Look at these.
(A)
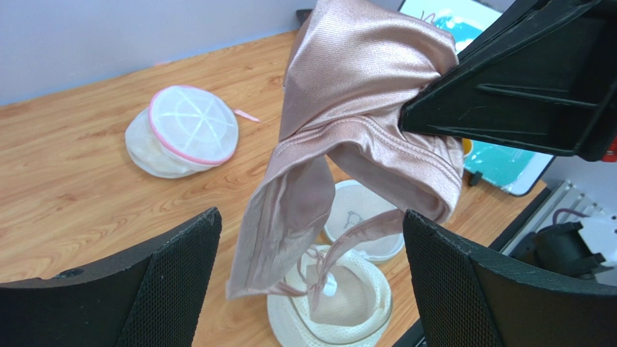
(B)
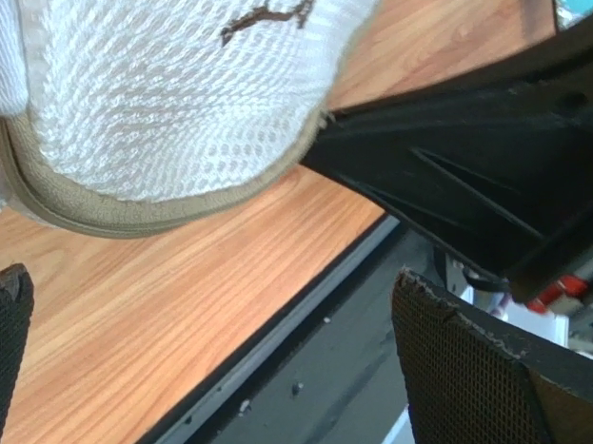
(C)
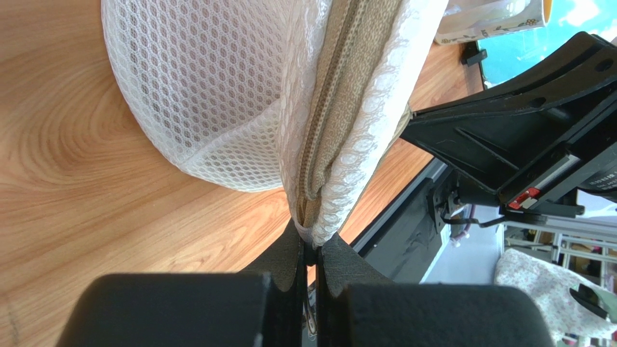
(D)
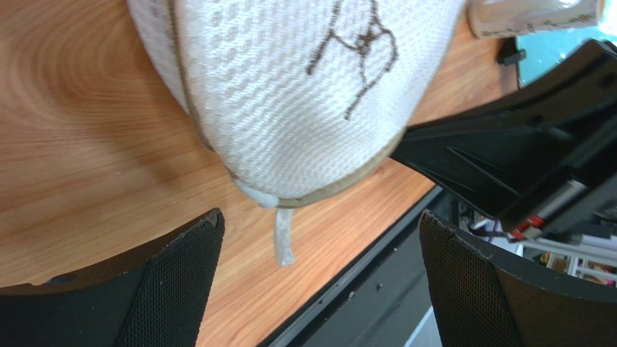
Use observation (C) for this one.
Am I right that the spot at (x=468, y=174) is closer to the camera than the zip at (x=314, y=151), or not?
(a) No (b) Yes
(a) No

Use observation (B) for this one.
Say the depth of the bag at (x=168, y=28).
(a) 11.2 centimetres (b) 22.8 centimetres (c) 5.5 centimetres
(a) 11.2 centimetres

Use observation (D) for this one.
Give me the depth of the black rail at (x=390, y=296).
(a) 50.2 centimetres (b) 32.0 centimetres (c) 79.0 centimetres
(b) 32.0 centimetres

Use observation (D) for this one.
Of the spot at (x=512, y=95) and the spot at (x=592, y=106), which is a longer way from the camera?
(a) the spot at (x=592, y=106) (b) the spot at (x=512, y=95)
(b) the spot at (x=512, y=95)

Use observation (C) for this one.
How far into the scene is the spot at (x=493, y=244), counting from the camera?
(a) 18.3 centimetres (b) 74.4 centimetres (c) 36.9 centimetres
(b) 74.4 centimetres

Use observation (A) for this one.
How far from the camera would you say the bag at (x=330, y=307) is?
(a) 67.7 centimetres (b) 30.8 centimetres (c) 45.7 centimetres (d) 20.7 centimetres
(c) 45.7 centimetres

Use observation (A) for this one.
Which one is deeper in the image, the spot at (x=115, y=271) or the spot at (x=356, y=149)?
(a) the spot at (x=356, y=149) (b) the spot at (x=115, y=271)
(a) the spot at (x=356, y=149)

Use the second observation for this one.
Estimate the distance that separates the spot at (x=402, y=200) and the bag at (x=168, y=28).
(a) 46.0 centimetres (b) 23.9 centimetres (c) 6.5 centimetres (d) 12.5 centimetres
(d) 12.5 centimetres

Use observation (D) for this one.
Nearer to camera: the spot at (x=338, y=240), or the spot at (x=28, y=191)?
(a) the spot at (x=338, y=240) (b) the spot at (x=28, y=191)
(b) the spot at (x=28, y=191)

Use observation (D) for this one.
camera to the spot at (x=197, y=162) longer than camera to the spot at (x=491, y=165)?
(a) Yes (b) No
(b) No

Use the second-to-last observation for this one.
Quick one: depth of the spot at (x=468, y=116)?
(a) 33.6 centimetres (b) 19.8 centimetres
(b) 19.8 centimetres

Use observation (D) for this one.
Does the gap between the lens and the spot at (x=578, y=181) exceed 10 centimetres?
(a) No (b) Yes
(b) Yes

